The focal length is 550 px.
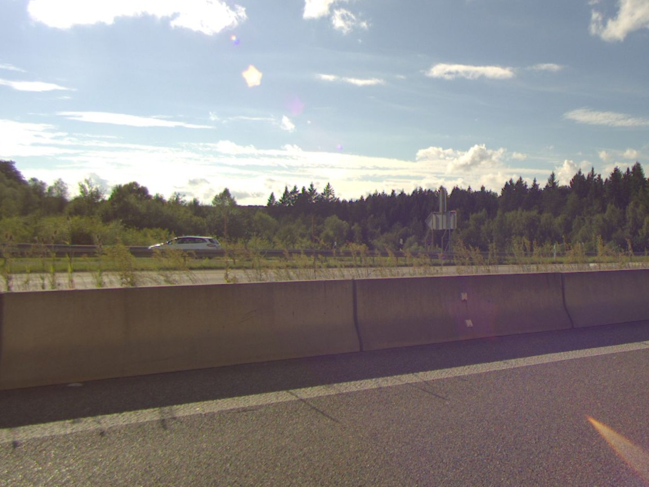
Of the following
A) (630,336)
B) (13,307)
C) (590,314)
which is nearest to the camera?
(13,307)

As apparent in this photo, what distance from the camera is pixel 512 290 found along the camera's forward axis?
774 centimetres

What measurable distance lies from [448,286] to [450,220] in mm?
23859

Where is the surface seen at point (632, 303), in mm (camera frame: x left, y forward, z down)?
(-5075, 8559, 966)

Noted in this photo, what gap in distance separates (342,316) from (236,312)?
1272 millimetres

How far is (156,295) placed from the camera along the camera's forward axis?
6032 mm

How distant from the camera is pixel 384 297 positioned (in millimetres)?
6980

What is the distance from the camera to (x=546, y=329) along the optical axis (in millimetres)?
7625

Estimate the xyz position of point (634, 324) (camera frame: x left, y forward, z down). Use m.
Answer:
(-4.71, 7.89, 1.20)

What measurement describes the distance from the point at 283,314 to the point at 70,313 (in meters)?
2.06

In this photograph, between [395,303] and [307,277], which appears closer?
[395,303]

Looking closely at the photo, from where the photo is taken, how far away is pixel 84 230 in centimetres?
5061

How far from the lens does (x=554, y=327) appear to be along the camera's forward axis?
768 centimetres

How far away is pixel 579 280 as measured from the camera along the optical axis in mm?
8249

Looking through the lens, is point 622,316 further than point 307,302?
Yes

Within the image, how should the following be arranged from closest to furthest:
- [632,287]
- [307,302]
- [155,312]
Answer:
1. [155,312]
2. [307,302]
3. [632,287]

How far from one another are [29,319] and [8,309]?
0.19 m

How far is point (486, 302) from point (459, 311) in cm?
53

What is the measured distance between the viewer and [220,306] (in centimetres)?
621

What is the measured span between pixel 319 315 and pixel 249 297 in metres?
0.86

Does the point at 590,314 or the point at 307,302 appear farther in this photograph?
the point at 590,314

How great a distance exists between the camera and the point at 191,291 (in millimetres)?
6141

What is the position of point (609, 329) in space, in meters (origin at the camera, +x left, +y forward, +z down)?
(-4.12, 7.56, 1.20)
